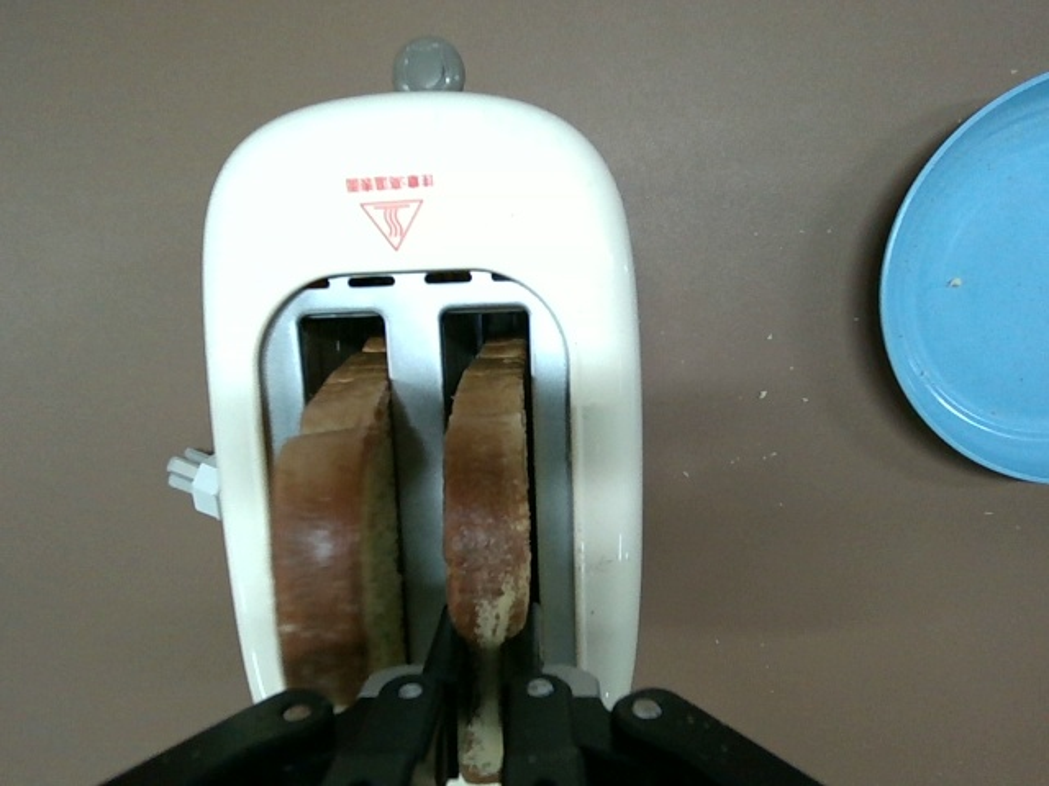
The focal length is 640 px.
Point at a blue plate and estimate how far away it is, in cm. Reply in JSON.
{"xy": [967, 254], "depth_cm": 31.3}
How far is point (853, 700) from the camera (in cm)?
36.1
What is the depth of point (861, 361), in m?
0.33
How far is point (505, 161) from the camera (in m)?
0.17
